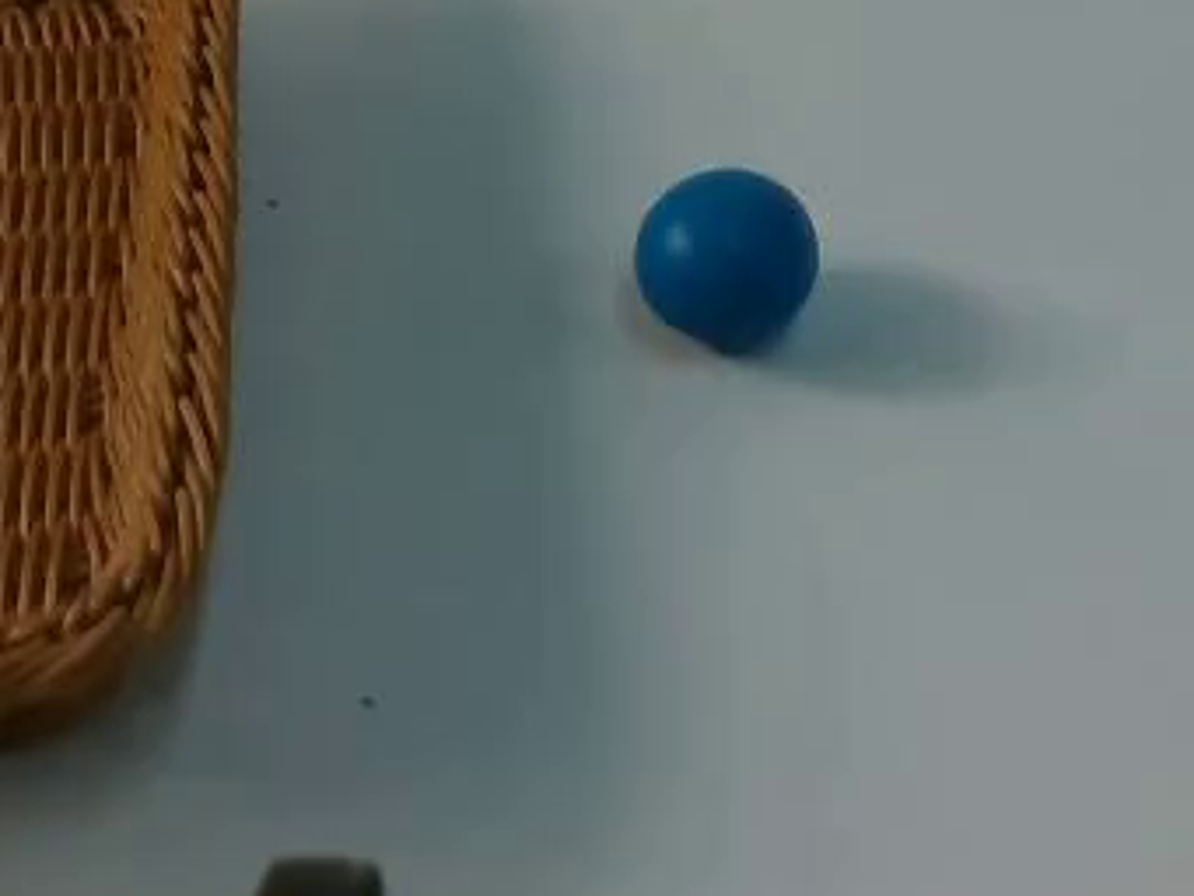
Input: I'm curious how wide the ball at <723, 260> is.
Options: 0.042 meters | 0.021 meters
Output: 0.042 meters
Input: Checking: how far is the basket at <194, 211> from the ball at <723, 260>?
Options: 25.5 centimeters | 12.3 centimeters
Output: 12.3 centimeters
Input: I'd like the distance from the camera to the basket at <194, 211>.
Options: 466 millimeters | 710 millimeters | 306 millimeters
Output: 466 millimeters
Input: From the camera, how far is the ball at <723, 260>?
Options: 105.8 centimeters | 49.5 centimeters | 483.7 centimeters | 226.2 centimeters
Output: 49.5 centimeters
